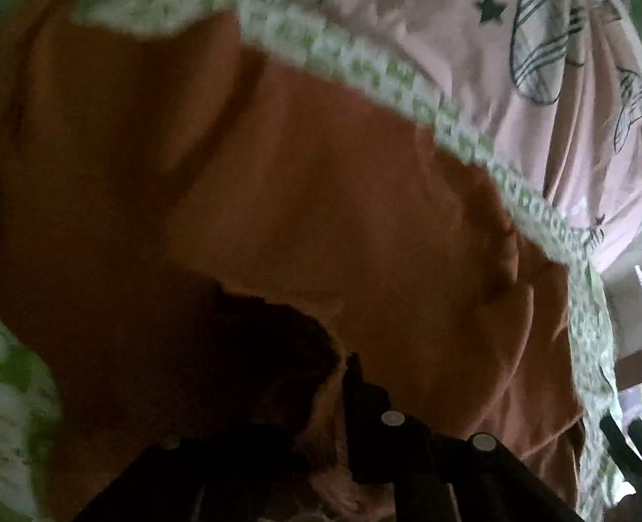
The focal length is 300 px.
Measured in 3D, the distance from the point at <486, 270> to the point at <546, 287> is 13.6 cm.
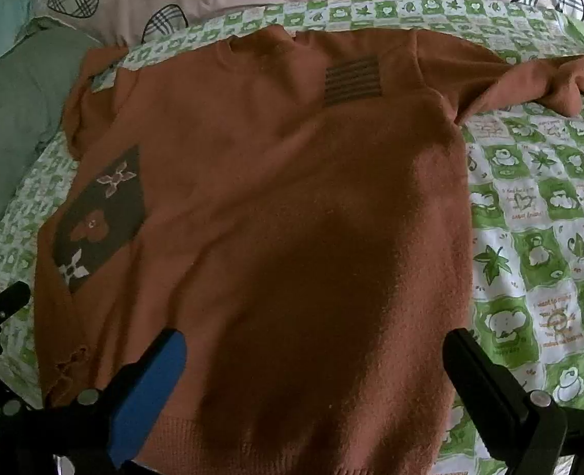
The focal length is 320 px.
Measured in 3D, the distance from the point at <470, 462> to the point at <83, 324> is 31.7 cm.
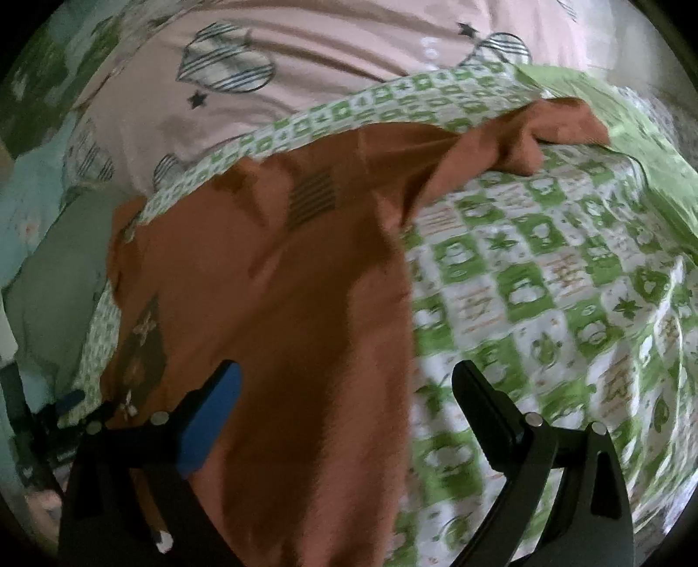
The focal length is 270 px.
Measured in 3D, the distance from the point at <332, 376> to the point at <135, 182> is 73.3 cm.
